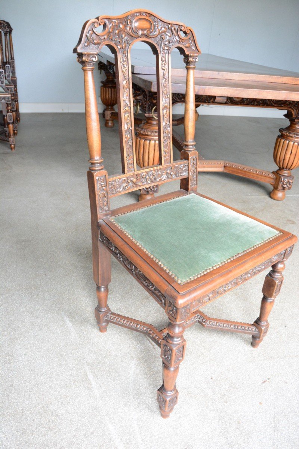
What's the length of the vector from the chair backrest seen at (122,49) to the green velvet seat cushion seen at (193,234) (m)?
0.55

